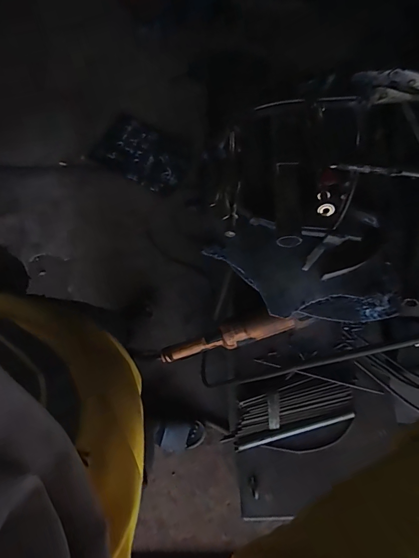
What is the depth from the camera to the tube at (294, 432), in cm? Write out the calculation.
Opposite edges: (234, 446), (354, 413)
Actual size parallel to the image plane ≈ 24.7 cm
Size in pixels = √((354 − 234)² + (446 − 413)²) = 124 px
Focal length ≈ 370 px
Depth = focal length × actual size ÷ size in pixels = 370 × 24.7 ÷ 124 = 73.7 cm
